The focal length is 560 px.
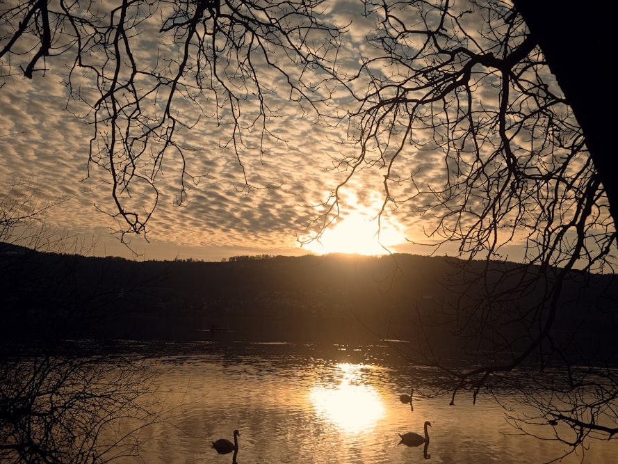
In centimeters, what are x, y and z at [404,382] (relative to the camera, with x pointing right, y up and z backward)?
(734, -1150, -4272)

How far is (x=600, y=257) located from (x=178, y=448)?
20707mm

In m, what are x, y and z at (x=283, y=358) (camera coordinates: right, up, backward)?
(-2.46, -12.07, -53.04)

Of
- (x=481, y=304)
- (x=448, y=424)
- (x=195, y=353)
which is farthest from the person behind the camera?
(x=195, y=353)

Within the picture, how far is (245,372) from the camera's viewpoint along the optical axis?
43.0 meters

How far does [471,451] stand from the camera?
2401 centimetres

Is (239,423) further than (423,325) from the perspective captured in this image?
Yes

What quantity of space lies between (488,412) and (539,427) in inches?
133

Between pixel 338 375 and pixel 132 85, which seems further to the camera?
pixel 338 375

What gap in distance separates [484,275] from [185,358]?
47.3 metres

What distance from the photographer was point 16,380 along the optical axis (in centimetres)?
923

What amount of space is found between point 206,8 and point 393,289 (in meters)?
2.51

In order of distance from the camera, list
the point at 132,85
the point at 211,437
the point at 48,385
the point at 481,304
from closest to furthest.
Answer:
the point at 132,85, the point at 481,304, the point at 48,385, the point at 211,437

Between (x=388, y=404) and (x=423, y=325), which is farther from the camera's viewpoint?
(x=388, y=404)

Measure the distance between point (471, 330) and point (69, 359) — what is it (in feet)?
24.4

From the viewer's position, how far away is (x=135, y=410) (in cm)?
2643

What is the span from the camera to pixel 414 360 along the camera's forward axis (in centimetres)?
446

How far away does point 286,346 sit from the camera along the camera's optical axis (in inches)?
2525

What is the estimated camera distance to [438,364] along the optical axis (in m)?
4.03

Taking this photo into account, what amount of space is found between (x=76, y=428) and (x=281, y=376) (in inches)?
1323

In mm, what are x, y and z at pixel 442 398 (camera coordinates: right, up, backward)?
(9279, -11603, -38834)

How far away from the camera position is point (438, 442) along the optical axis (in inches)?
999

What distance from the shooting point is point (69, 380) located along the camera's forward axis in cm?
1019
